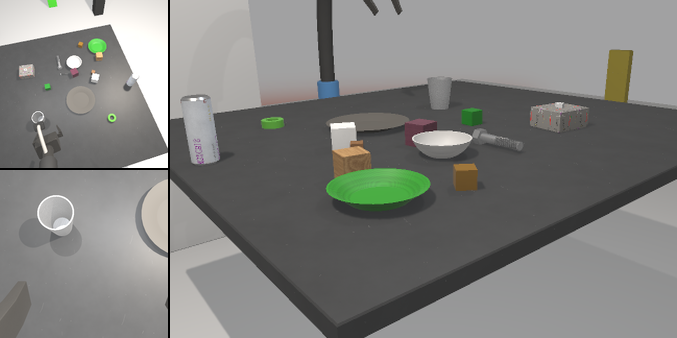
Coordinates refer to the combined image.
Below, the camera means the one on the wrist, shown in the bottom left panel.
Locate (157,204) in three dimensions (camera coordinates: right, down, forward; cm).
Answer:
(19.6, -13.2, 39.9)

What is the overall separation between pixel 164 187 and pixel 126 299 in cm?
31.1

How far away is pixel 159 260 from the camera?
0.39 metres

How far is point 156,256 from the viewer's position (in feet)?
1.27

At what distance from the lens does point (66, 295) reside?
375 mm

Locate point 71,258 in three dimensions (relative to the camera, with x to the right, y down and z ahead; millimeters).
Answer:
(-31, 11, 388)

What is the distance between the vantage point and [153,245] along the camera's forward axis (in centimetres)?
39.1

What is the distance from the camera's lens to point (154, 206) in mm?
396

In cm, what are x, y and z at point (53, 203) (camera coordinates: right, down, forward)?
(-6.9, -11.3, 33.6)

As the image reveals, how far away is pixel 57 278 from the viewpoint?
0.38m

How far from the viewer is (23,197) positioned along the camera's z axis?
1.352 ft

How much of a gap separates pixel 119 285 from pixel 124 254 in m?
0.08

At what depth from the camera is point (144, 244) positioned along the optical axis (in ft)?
1.28

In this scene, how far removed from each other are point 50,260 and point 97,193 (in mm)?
223

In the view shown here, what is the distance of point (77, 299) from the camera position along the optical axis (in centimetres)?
37.3
